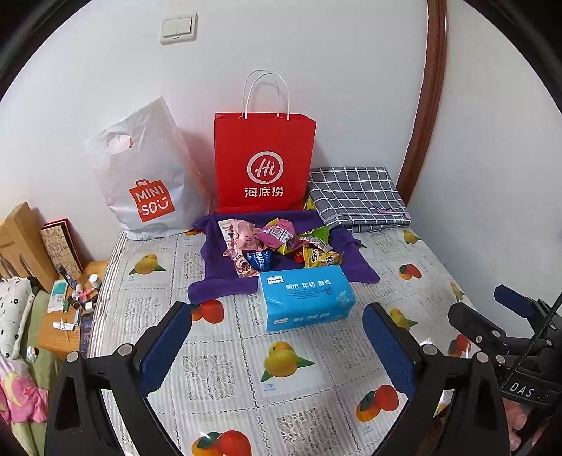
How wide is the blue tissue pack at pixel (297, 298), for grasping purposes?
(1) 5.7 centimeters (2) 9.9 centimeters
(2) 9.9 centimeters
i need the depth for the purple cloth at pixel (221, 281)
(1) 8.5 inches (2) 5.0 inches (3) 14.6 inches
(3) 14.6 inches
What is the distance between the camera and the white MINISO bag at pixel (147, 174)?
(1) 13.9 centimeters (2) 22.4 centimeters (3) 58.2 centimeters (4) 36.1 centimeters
(4) 36.1 centimeters
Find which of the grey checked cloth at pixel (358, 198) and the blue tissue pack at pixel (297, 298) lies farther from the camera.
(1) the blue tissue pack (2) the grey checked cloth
(2) the grey checked cloth
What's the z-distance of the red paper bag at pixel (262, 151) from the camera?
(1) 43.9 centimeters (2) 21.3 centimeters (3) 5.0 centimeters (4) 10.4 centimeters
(1) 43.9 centimeters
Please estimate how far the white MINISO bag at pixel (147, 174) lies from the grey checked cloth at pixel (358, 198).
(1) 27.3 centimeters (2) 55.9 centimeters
(2) 55.9 centimeters
